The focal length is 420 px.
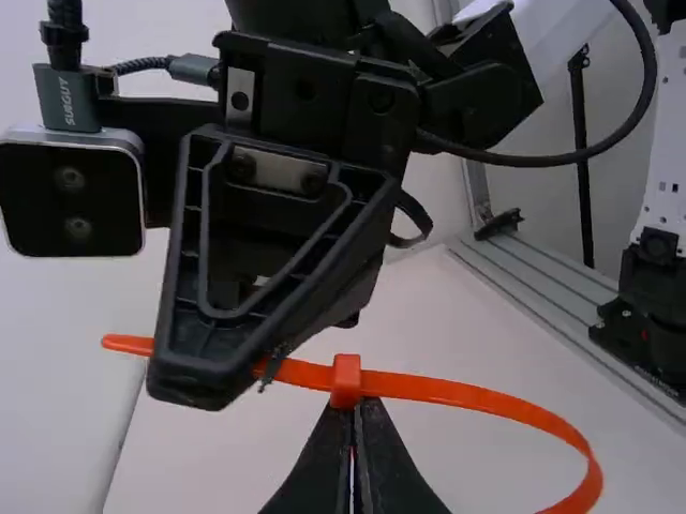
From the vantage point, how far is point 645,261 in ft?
1.27

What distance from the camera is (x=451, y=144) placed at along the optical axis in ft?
0.66

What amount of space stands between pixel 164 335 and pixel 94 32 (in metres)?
0.80

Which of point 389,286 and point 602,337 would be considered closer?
point 602,337

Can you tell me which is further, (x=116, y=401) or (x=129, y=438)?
(x=116, y=401)

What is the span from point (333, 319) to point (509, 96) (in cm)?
16.2

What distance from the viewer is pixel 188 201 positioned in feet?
0.34

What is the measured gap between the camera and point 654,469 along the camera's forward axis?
0.40m

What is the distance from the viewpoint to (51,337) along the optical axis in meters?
0.63

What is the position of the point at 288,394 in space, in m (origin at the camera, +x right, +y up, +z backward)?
(-0.099, -0.209, -0.654)

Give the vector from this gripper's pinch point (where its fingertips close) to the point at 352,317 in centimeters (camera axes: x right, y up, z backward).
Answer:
(-0.1, 1.2, -7.2)

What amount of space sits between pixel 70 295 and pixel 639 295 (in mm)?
834

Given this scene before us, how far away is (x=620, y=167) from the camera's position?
86.7cm

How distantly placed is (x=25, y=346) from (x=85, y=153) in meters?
0.59

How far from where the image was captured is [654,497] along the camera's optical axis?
14.96 inches

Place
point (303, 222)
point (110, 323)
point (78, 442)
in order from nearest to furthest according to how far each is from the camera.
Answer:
point (303, 222) < point (78, 442) < point (110, 323)

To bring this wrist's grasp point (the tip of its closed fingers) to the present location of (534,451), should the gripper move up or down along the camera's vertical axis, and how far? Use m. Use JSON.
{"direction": "down", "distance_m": 0.173}

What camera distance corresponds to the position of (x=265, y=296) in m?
0.09

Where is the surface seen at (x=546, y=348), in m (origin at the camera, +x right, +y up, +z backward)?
(0.269, -0.122, -0.579)

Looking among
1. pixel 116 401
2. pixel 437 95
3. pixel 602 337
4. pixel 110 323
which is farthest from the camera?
pixel 110 323

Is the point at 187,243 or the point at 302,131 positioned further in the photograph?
the point at 302,131

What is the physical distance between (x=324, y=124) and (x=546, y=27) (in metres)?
0.18

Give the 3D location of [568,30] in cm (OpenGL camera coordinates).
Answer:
(12.4, 13.2, -23.7)

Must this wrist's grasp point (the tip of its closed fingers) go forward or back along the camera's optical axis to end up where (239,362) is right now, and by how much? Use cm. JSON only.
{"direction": "back", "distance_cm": 2.0}

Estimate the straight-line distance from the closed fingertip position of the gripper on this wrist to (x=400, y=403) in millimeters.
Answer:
507

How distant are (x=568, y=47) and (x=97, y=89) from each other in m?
0.24

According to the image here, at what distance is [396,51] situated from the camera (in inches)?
8.02
